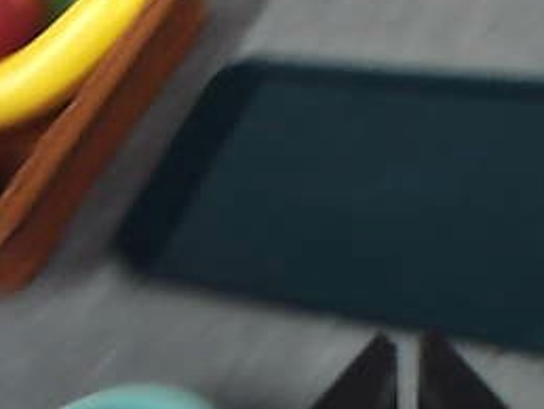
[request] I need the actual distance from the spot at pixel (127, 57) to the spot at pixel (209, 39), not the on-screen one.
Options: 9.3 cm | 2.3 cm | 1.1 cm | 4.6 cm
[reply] 9.3 cm
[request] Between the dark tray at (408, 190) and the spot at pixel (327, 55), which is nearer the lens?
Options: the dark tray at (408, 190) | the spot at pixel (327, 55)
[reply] the dark tray at (408, 190)
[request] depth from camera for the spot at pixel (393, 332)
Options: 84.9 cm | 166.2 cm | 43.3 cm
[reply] 43.3 cm
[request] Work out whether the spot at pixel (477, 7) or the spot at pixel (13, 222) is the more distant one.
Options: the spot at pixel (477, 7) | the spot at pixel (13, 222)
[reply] the spot at pixel (477, 7)
